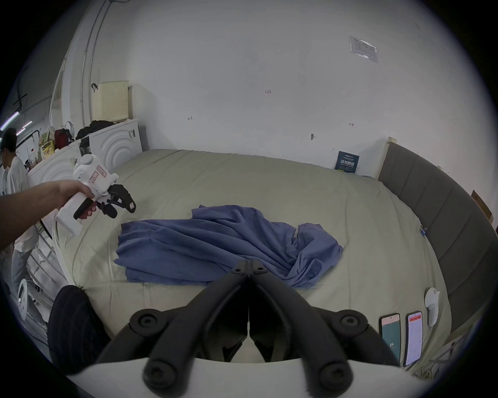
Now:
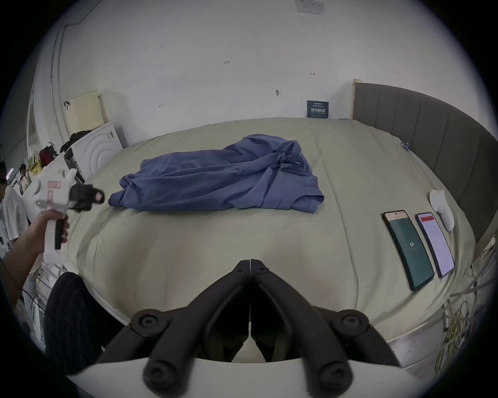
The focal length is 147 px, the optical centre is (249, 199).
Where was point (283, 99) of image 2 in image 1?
[315, 144]
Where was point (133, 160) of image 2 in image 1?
[152, 178]
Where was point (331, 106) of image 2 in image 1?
[361, 161]
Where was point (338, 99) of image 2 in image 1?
[369, 155]
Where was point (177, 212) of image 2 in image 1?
hidden
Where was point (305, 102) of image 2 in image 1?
[336, 152]
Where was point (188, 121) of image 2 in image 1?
[214, 143]
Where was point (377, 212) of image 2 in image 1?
[377, 314]
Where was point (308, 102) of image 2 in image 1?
[340, 152]
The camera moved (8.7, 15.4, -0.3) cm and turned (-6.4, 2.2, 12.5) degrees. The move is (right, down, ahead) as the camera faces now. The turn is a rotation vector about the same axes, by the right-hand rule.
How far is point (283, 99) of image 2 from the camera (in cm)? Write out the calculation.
Same point in image 1: (315, 144)
Lens distortion: too large to triangulate
Estimated depth ≈ 90.7 cm
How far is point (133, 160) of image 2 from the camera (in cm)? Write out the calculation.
Same point in image 1: (152, 178)
Lens distortion: too large to triangulate
Estimated depth ≈ 64.1 cm
